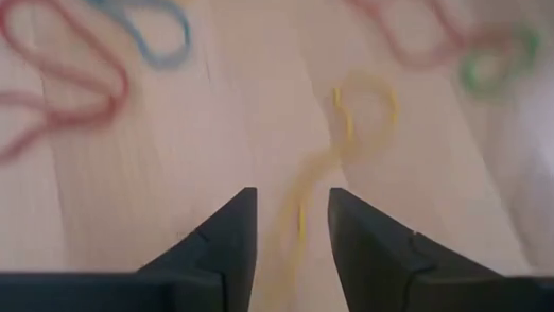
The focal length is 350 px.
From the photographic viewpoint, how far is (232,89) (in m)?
0.188

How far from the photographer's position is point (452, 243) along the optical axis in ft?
0.641

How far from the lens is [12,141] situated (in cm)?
15.3

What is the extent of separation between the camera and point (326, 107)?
20.0cm

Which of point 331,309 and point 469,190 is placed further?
point 469,190

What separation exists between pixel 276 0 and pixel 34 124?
0.151 meters

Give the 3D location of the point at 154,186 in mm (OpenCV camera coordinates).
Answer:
(-59, 15, 164)

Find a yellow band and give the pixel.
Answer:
(358, 120)

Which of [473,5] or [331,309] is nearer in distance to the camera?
[331,309]

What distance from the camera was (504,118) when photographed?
0.755ft

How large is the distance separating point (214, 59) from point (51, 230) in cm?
11.7

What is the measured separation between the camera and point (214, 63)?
190 mm

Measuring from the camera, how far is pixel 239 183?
17.5 centimetres

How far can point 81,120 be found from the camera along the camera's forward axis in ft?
0.537

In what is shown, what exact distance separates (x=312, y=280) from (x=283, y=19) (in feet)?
0.492

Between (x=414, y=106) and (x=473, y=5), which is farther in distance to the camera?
(x=473, y=5)

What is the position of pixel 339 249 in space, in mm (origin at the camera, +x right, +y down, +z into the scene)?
(17, 26, 96)

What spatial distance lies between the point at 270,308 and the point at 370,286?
9.8 cm
